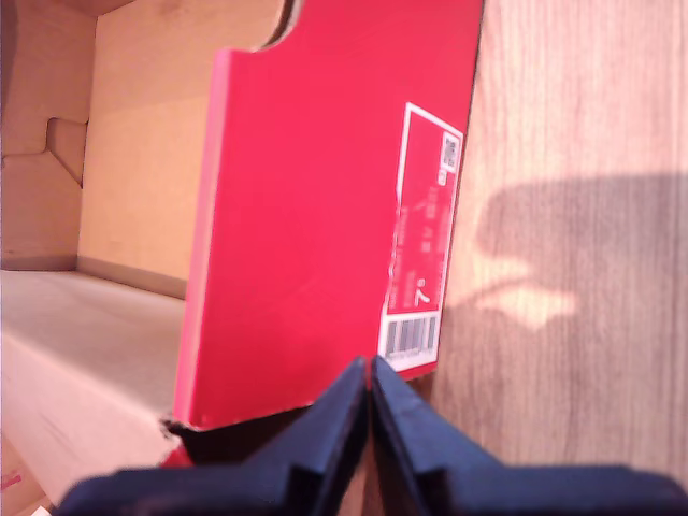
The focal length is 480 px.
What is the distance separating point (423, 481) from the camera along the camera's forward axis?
0.228 ft

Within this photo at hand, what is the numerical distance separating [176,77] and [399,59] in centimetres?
22.3

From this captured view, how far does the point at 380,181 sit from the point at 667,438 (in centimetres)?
11.4

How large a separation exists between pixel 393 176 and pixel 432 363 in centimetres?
7.9

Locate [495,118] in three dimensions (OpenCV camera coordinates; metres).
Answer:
(0.052, -0.056, 0.183)

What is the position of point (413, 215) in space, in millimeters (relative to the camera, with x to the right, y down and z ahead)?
(19, -17, 160)

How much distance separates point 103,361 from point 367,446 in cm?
8.4

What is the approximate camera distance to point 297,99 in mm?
109

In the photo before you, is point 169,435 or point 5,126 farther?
point 5,126

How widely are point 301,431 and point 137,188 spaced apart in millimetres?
297

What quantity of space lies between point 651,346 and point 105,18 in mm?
415

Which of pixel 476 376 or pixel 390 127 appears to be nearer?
pixel 390 127

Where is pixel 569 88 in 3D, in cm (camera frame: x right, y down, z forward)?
(7.3, -6.1, 16.7)

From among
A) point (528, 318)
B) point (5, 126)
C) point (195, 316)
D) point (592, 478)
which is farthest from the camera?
point (5, 126)

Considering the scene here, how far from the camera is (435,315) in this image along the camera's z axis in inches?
7.30

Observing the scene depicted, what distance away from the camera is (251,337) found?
0.108 metres

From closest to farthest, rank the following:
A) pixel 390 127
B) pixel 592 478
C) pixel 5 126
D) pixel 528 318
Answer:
pixel 592 478 < pixel 390 127 < pixel 528 318 < pixel 5 126

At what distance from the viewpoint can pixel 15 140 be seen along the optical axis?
342 mm

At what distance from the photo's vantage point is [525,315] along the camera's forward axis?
0.173m

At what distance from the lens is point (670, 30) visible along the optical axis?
5.85 inches

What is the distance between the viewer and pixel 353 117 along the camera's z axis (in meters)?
0.126

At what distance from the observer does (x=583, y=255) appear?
0.162 m

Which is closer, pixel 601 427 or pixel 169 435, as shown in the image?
pixel 169 435
